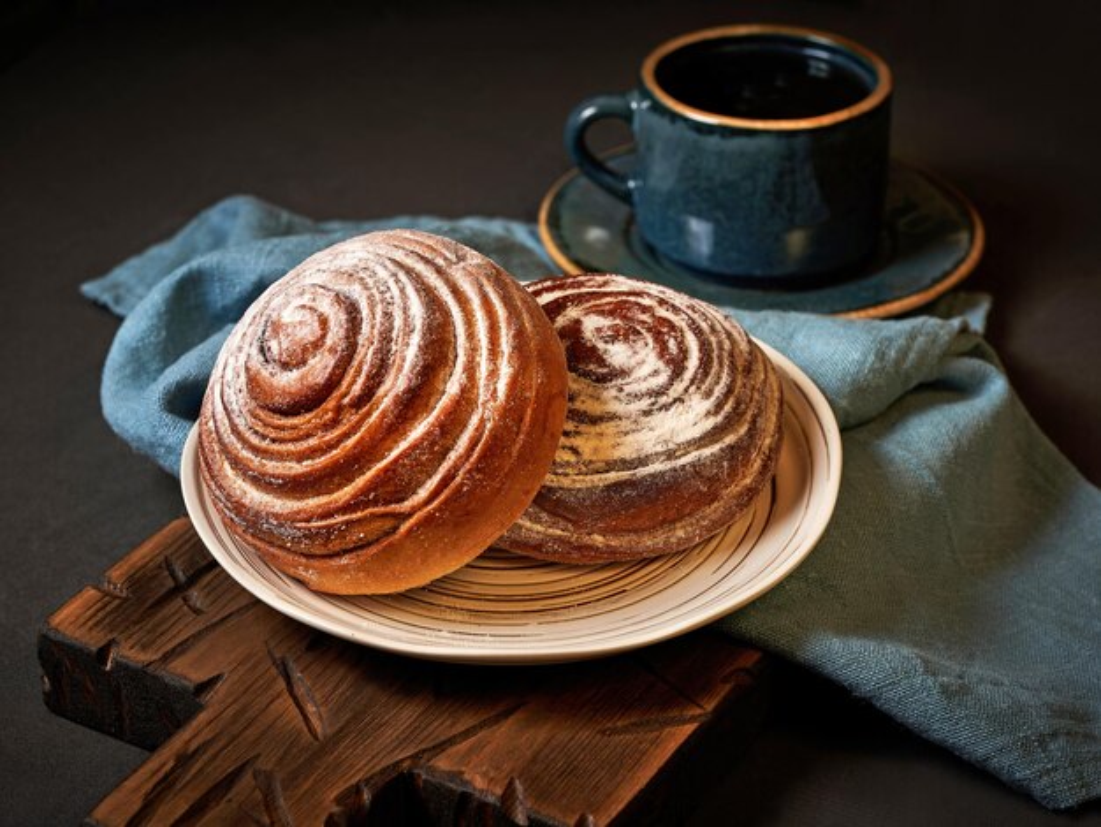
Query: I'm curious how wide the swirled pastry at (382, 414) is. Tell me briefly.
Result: The swirled pastry at (382, 414): about 10.3 cm.
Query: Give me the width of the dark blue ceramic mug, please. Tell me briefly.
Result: Looks like 8.8 cm.
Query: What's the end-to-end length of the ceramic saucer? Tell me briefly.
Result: Approximately 15.9 cm.
